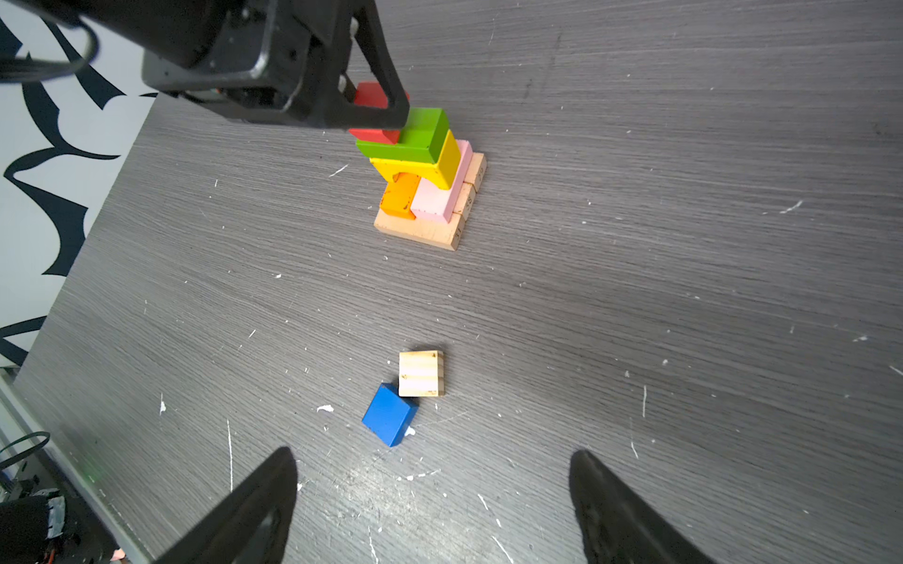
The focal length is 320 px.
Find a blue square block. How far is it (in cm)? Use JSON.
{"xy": [390, 412], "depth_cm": 22.3}
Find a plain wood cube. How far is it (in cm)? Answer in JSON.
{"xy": [421, 382], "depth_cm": 22.1}
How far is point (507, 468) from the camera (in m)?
0.202
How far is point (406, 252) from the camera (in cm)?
27.1
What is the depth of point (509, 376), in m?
0.215
